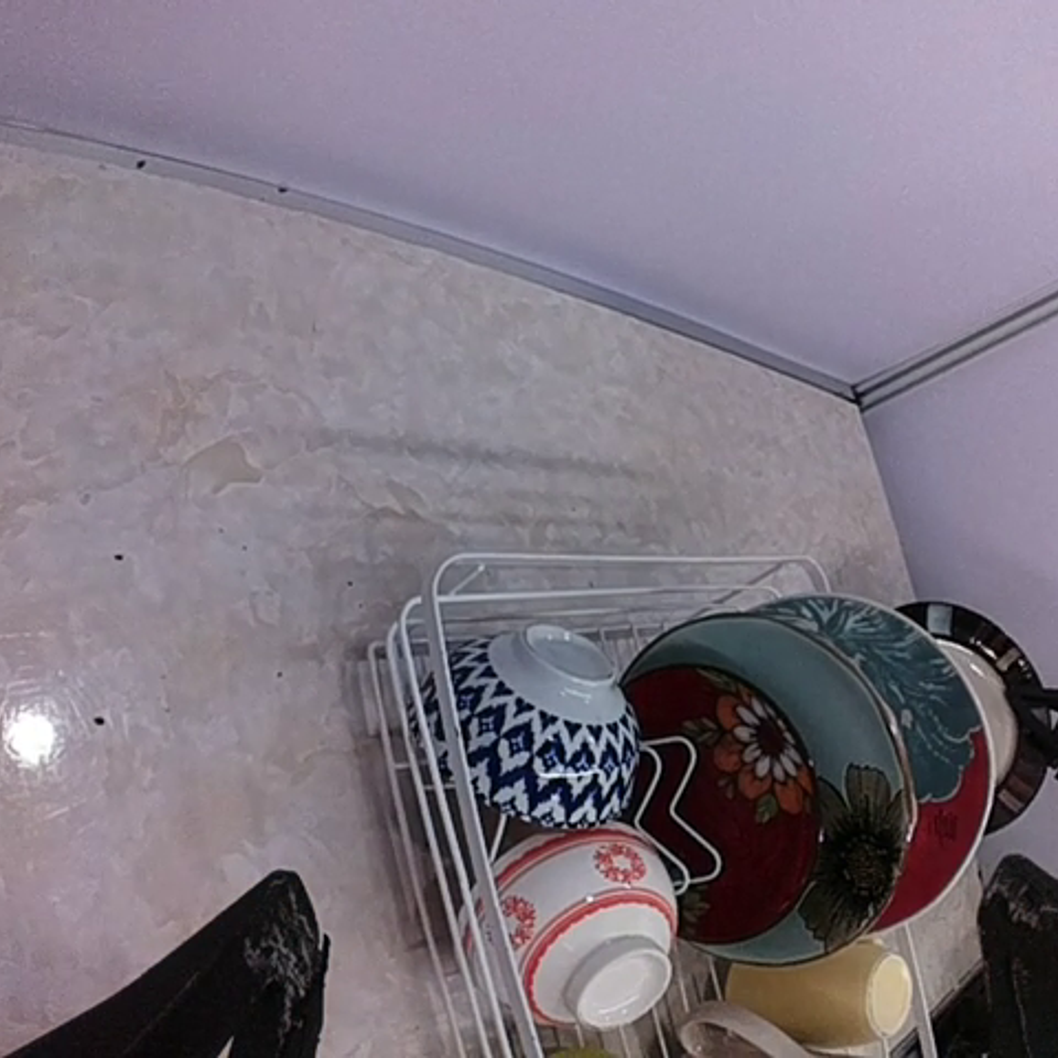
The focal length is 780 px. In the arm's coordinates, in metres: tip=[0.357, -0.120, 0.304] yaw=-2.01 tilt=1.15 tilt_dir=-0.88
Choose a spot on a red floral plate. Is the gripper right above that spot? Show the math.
Red floral plate: at (750, 799)
Spot straight below the gripper: (185, 890)
Gap right in the picture ≈ 0.247 m
Gap up in the picture ≈ 0.066 m
Picture right, in the arm's axes = (cos(yaw), sin(yaw)) = (cos(-2.01), sin(-2.01)) = (-0.425, -0.905)
Picture up, in the arm's axes = (-sin(yaw), cos(yaw)) = (0.905, -0.425)
Move = gap right · picture right + gap up · picture up = 0.247 · (-0.425, -0.905) + 0.066 · (0.905, -0.425) = (-0.045, -0.252) m
New position = tip + move = (0.357, -0.120) + (-0.045, -0.252) = (0.312, -0.372) m
Length of the move = √((-0.045)² + (-0.252)²) = 0.256 m
Lined up (within 0.02 m)? 0.256 ≥ 0.02, so no
